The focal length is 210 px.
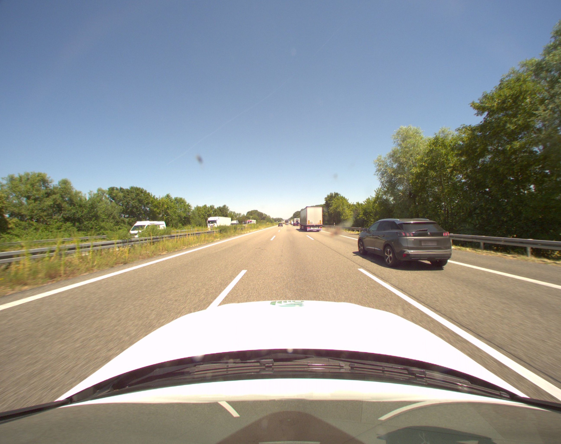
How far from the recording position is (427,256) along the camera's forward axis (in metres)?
5.53

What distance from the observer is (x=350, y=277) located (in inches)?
226

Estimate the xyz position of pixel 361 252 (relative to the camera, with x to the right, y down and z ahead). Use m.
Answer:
(3.83, 1.53, 10.42)

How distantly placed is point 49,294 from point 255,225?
45.9 meters

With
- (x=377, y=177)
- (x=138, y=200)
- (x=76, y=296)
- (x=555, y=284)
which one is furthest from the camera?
(x=138, y=200)

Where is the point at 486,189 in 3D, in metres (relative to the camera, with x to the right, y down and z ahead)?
(13.41, -2.06, 13.95)

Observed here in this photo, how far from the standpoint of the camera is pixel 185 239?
16.0 meters

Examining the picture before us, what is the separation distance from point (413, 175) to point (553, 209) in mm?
8801

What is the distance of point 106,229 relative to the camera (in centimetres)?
3370

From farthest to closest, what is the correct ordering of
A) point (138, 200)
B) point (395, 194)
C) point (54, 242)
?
point (138, 200) > point (395, 194) > point (54, 242)

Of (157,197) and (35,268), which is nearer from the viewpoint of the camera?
(35,268)

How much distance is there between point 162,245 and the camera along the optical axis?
40.4 feet

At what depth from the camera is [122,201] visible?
44937 millimetres

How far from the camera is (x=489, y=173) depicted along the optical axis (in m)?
12.7

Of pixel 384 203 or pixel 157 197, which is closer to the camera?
pixel 384 203

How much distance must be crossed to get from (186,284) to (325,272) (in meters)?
3.84

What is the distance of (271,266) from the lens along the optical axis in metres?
7.34

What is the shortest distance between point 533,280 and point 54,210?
141 ft

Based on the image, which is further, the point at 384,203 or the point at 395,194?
the point at 384,203

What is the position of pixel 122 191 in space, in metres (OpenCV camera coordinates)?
(-32.35, -5.82, 41.82)

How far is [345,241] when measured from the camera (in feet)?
53.0

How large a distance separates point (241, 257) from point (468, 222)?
53.0 ft

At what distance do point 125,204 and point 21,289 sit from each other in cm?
4329
